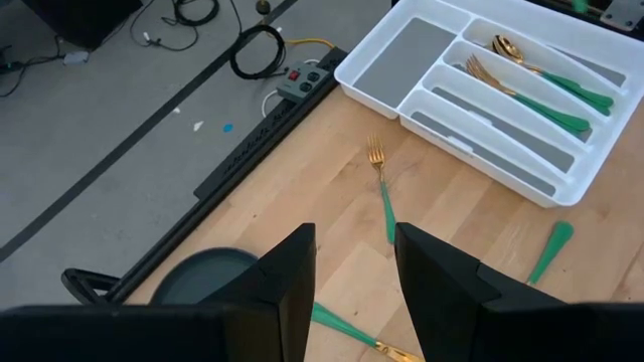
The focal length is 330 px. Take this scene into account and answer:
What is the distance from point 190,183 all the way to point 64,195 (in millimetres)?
662

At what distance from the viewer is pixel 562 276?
412 millimetres

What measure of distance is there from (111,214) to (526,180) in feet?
5.49

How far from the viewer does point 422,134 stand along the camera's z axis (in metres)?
0.50

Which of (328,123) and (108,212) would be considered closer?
(328,123)

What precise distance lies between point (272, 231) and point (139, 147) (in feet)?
4.83

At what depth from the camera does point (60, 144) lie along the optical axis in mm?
1727

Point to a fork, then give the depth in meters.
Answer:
(382, 191), 0.487 meters

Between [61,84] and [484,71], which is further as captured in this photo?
[61,84]

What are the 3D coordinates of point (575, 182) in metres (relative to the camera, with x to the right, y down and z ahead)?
(0.335, -0.002, 0.432)

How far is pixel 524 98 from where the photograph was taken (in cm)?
51.6

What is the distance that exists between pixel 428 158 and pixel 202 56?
1.73 meters

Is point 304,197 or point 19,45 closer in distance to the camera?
point 304,197

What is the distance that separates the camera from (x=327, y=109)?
1.827ft

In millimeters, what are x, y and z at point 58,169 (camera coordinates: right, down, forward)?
(-1368, -76, 1662)

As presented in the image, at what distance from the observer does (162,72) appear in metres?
1.83

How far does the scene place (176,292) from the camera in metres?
0.44

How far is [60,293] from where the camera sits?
1.40 metres
